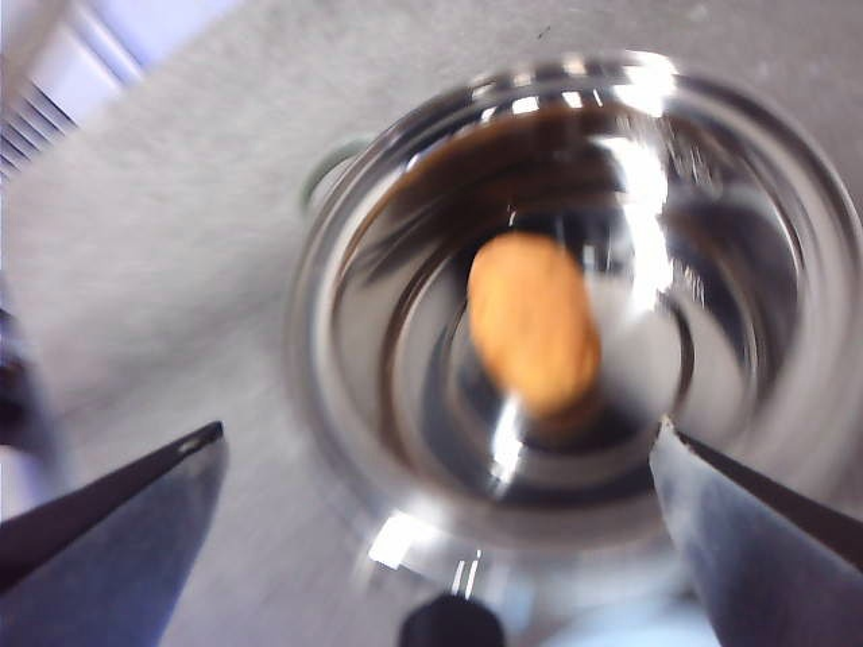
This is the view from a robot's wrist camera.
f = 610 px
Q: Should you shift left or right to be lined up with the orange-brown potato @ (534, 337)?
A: Right, I think.
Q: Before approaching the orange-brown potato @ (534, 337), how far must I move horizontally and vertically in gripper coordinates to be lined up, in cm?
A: Go 4.2 cm to the right and 3.3 cm down.
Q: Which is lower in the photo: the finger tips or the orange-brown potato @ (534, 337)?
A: The finger tips are lower in the photo.
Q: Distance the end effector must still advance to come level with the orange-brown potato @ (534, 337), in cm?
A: Still 13.6 cm.
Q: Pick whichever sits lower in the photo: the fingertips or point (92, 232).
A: In the photo, the fingertips appear lower than point (92, 232).
